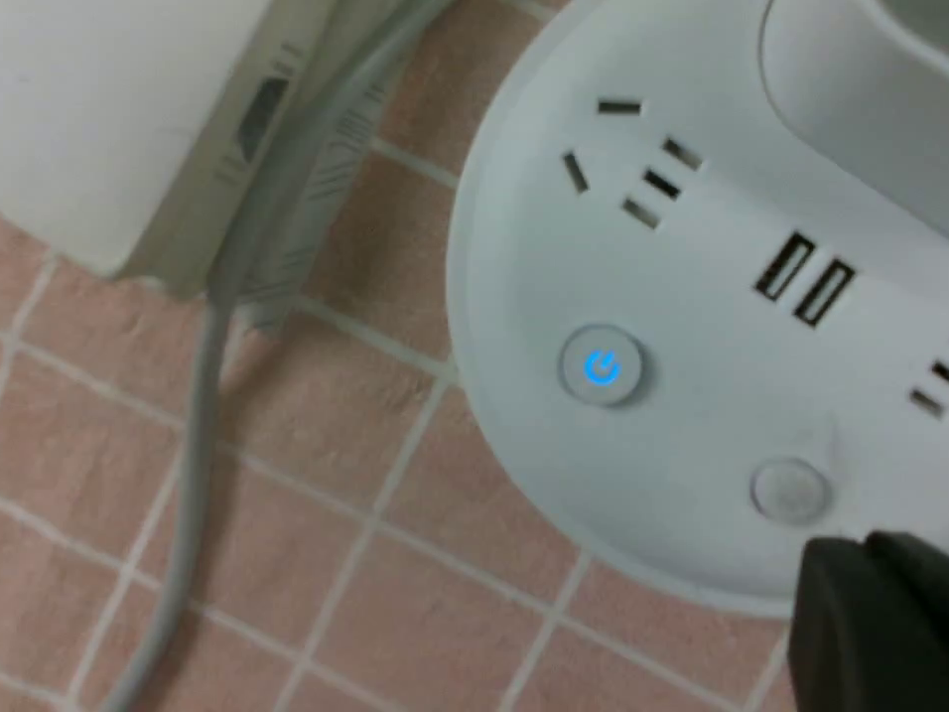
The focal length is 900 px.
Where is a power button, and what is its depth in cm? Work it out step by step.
Position in the image: (602, 357)
Endpoints: (561, 365), (641, 365)
Size in the image = 641 - 561 = 80 px
Real size ≈ 1.5 cm
Distance = focal length · real size / size in the image = 900 · 1.5 / 80 = 16.9 cm
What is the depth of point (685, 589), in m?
0.177
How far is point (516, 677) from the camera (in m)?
0.209
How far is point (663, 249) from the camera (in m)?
0.165
